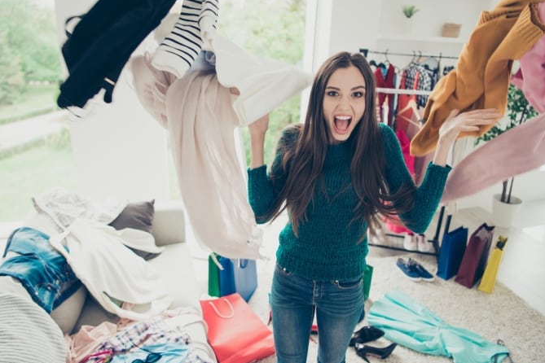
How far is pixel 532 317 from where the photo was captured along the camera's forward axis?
86.7 inches

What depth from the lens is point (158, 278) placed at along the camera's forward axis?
6.31ft

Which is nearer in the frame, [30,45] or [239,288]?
[239,288]

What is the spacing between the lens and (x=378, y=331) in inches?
79.6

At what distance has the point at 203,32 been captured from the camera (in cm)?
70

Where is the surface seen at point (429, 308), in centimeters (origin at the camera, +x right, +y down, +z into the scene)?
(97, 78, 227)

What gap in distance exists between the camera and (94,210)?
2.07 metres

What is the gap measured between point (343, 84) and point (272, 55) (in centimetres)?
254

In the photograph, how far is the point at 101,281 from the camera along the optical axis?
5.53ft

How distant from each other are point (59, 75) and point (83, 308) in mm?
1944

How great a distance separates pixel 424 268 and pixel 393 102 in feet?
3.96

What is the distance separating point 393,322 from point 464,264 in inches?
29.4

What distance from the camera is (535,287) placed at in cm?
248

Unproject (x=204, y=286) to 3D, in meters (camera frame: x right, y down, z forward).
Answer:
(-0.46, 0.70, 2.43)

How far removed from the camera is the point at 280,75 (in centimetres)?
86

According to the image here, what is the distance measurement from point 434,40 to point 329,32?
2.77ft

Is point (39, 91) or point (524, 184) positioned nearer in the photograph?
point (39, 91)

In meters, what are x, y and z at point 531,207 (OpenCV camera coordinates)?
(2.58, 0.26, 3.68)

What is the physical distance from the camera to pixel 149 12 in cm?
66

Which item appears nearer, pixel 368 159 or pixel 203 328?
pixel 368 159

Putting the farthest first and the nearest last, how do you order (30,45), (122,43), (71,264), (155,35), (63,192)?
(30,45)
(63,192)
(71,264)
(155,35)
(122,43)

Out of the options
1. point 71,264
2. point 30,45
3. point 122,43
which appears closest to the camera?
point 122,43

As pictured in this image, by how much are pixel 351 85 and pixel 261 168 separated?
34 centimetres
